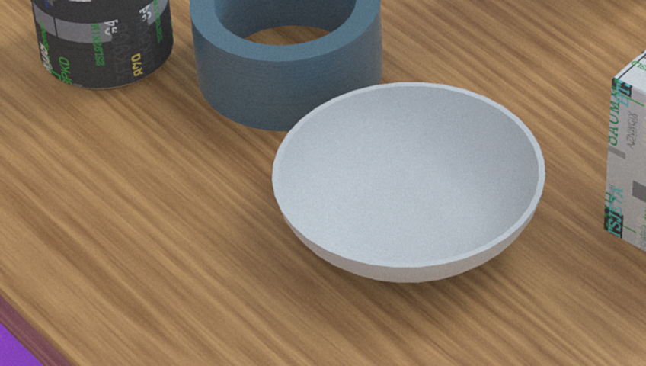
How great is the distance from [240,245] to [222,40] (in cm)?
11.4

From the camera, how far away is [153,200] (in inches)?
44.32

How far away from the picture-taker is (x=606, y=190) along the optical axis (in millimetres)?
1075

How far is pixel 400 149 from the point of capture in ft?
3.714

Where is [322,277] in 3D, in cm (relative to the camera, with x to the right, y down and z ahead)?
(0.0, 4.6, 108.0)

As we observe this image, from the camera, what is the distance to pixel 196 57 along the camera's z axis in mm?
1171

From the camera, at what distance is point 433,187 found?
1.118 m

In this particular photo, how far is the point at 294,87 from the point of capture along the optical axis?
1140mm

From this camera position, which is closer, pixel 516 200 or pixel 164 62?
pixel 516 200

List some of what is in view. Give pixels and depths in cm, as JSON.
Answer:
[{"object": "bowl", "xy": [408, 181], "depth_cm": 112.2}]

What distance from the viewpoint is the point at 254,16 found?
1.214 meters

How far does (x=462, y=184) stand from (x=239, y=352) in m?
0.154

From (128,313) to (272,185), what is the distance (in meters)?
0.111

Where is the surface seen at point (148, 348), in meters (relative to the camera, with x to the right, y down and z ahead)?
(-0.084, 0.079, 1.051)

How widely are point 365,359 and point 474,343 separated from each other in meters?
0.052

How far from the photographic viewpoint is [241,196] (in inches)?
44.30

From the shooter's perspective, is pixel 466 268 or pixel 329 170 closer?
pixel 466 268
